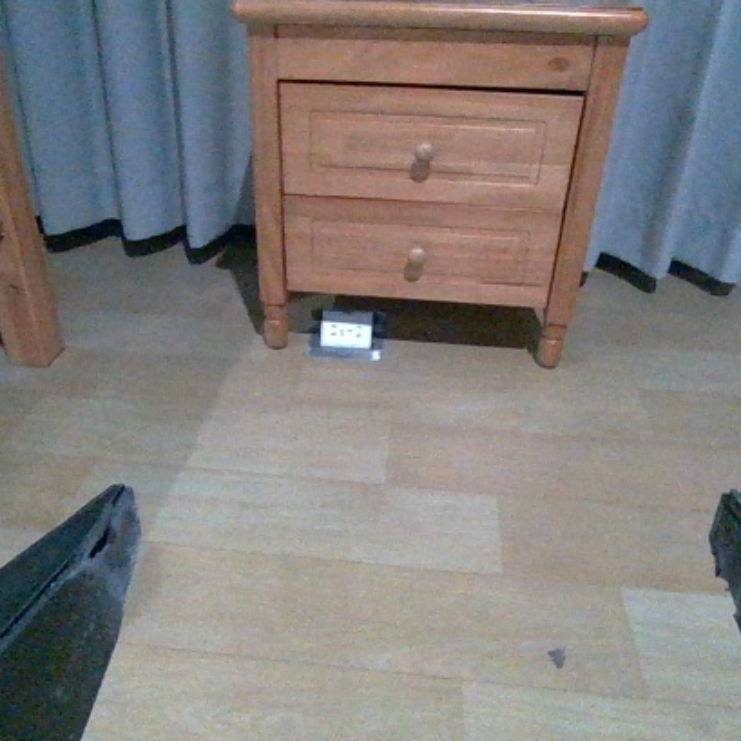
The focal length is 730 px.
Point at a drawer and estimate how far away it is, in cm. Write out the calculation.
Location: (356, 142)
Edge pixels: (283, 134), (572, 154)
Size in the image = √((572 - 283)² + (154 - 134)²) = 290 px
Actual size ≈ 36.8 cm
Distance = focal length × actual size / size in the image = 730 × 36.8 / 290 = 92.6 cm
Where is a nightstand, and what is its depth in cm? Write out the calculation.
Location: (433, 120)
Edge pixels: (254, 153), (599, 178)
Size in the image = √((599 - 254)² + (178 - 153)²) = 346 px
Actual size ≈ 44.2 cm
Distance = focal length × actual size / size in the image = 730 × 44.2 / 346 = 93.3 cm
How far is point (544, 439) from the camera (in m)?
0.967
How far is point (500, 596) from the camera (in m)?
0.738
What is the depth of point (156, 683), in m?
0.639
